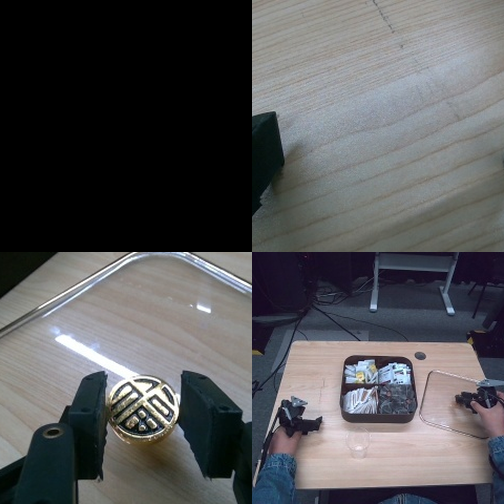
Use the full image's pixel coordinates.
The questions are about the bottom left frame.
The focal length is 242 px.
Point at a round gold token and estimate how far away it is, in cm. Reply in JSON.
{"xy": [143, 406], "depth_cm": 9.2}
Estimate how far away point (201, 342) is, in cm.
16.0
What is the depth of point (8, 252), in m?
0.195
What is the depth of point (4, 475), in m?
0.062
